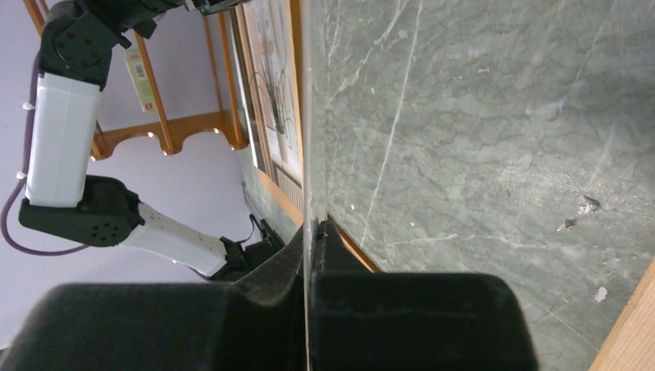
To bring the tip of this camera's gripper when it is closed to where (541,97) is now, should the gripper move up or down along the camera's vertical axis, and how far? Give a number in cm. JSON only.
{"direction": "up", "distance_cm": 5.7}

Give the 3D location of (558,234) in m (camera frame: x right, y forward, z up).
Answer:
(0.106, 0.156, -0.024)

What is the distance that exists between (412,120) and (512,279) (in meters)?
0.116

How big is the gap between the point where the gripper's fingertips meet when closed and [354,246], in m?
0.229

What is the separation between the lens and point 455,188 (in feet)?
0.688

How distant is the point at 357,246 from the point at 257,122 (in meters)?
0.316

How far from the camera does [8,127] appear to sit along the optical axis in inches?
26.95

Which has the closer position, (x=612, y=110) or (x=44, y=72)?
(x=612, y=110)

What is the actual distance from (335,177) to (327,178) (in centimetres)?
2.8

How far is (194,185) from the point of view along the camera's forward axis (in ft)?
2.969

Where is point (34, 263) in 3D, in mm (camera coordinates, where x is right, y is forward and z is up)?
(-753, 834, -201)

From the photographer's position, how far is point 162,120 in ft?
2.207

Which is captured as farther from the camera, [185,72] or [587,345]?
[185,72]

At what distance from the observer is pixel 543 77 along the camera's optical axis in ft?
0.471

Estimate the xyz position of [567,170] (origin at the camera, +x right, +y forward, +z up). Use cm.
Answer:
(10.2, 14.5, 0.6)

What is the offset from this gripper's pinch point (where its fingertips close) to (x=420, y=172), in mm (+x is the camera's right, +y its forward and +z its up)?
(67, 87, 27)

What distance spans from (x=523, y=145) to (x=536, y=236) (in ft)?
0.152

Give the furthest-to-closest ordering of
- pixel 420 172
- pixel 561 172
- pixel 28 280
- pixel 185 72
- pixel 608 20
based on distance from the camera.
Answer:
pixel 28 280, pixel 185 72, pixel 420 172, pixel 561 172, pixel 608 20

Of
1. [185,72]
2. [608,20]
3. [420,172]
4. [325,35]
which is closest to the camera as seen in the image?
[608,20]

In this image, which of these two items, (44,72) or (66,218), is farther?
(66,218)

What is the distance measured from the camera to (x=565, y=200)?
0.149 metres

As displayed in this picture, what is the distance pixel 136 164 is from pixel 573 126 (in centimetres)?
89.5

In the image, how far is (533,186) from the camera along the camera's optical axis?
0.530 ft

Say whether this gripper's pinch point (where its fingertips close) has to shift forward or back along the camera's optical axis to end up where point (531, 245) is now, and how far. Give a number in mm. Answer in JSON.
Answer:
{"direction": "forward", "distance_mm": 21}

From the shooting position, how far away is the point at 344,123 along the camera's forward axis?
31.8cm

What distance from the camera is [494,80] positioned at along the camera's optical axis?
16.5 centimetres
